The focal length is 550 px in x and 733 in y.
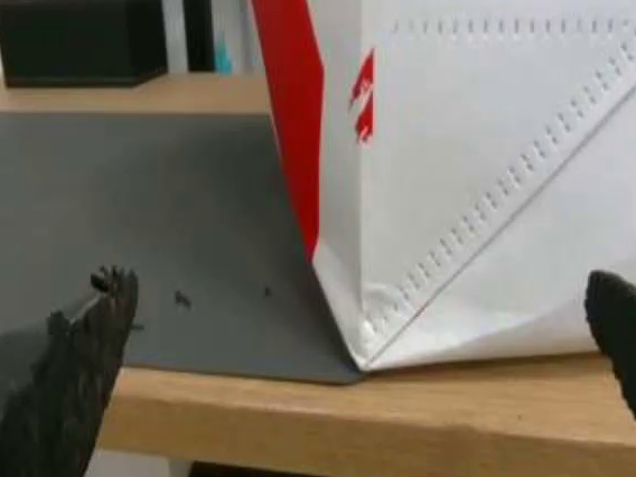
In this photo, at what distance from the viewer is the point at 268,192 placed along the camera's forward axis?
0.387 metres

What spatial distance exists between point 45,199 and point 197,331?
0.722 ft

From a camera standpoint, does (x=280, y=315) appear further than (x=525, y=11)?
Yes

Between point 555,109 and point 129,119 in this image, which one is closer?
point 555,109

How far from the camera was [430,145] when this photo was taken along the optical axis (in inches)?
7.35

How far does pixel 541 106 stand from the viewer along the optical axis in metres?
0.184

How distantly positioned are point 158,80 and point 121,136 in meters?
0.326

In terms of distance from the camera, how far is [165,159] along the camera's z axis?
0.467 metres

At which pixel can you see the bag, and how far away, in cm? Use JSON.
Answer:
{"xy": [566, 112], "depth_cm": 18.5}

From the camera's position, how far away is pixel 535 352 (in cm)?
20.1

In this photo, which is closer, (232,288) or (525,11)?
(525,11)

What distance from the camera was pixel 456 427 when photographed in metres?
0.178

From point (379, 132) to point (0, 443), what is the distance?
0.137m

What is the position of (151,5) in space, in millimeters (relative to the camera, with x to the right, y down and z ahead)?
(-247, -259, 831)

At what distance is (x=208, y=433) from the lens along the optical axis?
19.5cm

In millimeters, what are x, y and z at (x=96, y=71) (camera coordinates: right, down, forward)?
(-309, -174, 776)

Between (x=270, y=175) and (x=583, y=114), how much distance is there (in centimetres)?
26.8

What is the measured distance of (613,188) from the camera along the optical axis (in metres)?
0.191
